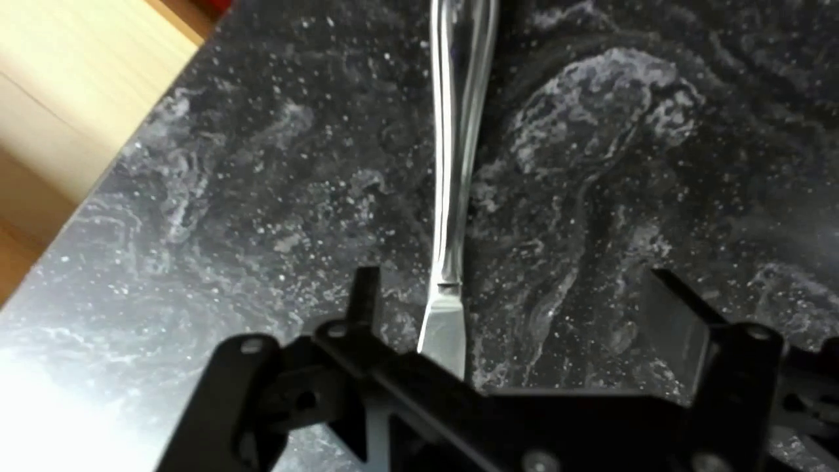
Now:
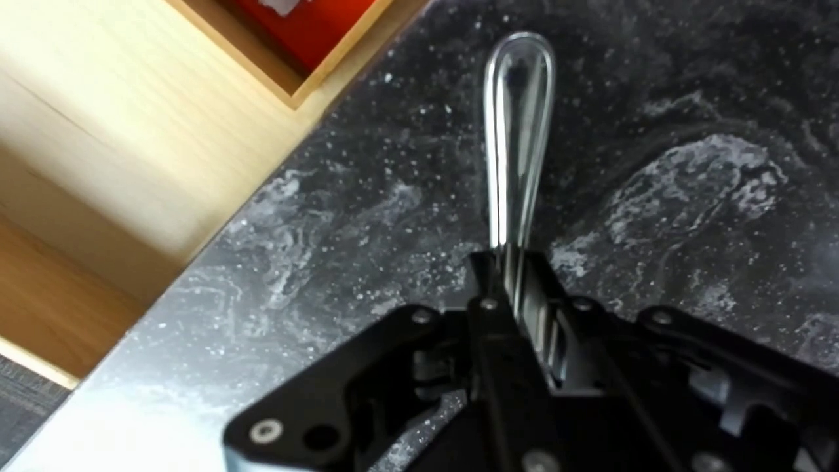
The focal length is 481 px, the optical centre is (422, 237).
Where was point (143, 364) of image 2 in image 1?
[48, 303]
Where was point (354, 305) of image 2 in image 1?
[256, 241]
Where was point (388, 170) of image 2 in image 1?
[276, 89]
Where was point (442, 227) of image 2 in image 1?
[338, 152]
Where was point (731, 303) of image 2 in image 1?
[666, 247]
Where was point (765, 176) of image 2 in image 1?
[679, 95]
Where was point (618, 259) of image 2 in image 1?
[530, 192]
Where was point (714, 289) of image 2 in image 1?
[644, 230]
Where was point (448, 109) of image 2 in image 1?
[330, 21]
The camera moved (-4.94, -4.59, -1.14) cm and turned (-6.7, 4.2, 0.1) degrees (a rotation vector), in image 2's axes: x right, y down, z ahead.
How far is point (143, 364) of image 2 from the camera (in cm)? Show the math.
In image 1: (48, 303)
Lens distortion: small
Corrected for the turn = (48, 303) rotated by (6.7, -4.2, -0.1) degrees = (-8, 249)
Shift in x = -8 − 143 = -151 px
Pixels from centre = -8 − 422 = -430 px
Depth = (focal length × move right − pixels from centre × move ahead) ÷ shift = (481 × (-4.94) − (-430) × (-1.14)) ÷ (-151) = (-2376.14 − 490.2) ÷ (-151) = -2866.34 ÷ (-151) = 19.0 cm
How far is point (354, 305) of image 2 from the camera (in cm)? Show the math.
In image 1: (256, 241)
Lens distortion: small
Corrected for the turn = (256, 241) rotated by (6.7, -4.2, -0.1) degrees = (214, 184)
Shift in x = 214 − 354 = -140 px
Pixels from centre = 214 − 422 = -208 px
Depth = (focal length × move right − pixels from centre × move ahead) ÷ shift = (481 × (-4.94) − (-208) × (-1.14)) ÷ (-140) = (-2376.14 − 237.12) ÷ (-140) = -2613.26 ÷ (-140) = 18.7 cm
